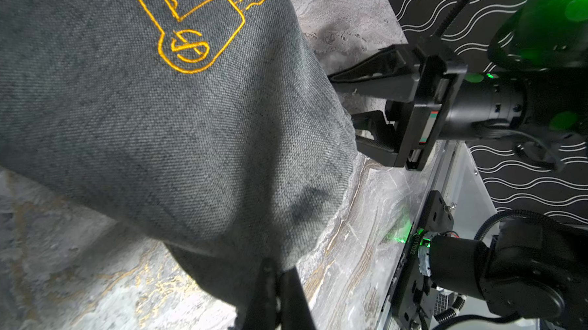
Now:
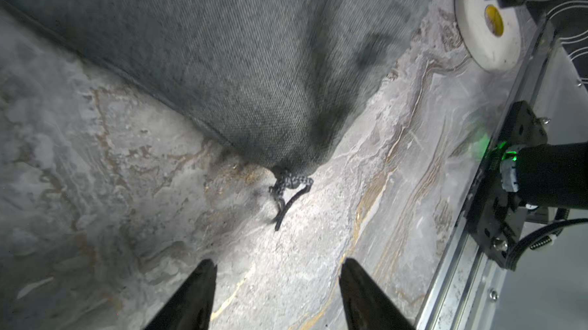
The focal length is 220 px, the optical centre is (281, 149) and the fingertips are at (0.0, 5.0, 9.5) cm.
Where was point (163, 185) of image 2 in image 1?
[86, 311]
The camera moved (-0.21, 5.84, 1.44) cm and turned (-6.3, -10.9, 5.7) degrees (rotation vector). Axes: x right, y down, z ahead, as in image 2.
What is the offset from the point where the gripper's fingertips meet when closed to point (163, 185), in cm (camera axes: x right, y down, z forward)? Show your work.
Match in image 1: (86, 311)
Lens distortion: small
Corrected for the turn = (86, 311) rotated by (6.3, 10.9, -5.7) degrees = (172, 273)
Shift in y = 273 - 185 = 88 px
Pixels from centre = 273 - 149 = 124 px
Depth = (focal length * move down - pixels from centre * move ahead) / shift = (220 * 5.84 - 124 * 1.44) / 88 = (1284.8 - 178.56) / 88 = 1106.24 / 88 = 12.6 cm
Right of the camera = (x - centre x) * depth / focal length = (163 - 281) * 12.6 / 220 = -6.8 cm
Down from the camera = (y - centre y) * depth / focal length = (185 - 149) * 12.6 / 220 = 2.1 cm
Offset = (right, down, depth) - fingertips = (-6.8, 2.1, 12.6) - (0.0, 5.0, 9.5) = (-6.8, -2.9, 3.1) cm
Between the fingers? no
